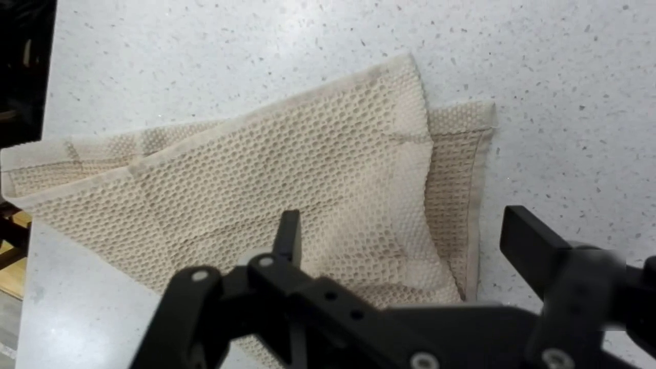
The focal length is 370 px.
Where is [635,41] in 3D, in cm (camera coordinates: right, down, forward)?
(15.3, -7.0, 18.9)

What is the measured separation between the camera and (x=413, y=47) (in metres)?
0.21

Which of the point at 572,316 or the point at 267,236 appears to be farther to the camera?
the point at 267,236

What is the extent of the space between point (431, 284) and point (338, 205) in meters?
0.07

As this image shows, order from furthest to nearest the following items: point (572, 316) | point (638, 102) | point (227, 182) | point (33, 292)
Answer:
point (33, 292), point (227, 182), point (638, 102), point (572, 316)

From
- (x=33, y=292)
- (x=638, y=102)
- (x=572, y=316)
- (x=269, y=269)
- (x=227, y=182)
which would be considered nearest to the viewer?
(x=572, y=316)

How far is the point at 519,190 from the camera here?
0.735 feet

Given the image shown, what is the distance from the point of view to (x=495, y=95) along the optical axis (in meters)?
0.21

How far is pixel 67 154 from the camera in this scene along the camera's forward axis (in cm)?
27.0

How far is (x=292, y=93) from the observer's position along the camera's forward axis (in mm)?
230

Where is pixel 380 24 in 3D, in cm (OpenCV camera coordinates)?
(2.7, -8.6, 20.8)

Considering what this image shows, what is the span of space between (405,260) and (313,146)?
9.0 centimetres

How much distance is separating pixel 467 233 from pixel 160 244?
214mm

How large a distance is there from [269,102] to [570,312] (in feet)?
0.64

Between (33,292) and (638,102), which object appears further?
(33,292)

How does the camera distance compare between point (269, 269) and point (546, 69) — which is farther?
point (546, 69)

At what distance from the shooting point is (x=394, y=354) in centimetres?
7.1

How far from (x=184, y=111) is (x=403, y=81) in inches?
5.61

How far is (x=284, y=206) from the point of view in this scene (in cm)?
25.3

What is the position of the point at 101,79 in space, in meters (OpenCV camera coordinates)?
(-0.154, -0.067, 0.250)

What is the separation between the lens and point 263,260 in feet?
0.37

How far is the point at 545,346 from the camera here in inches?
2.84

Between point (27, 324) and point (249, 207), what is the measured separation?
272mm
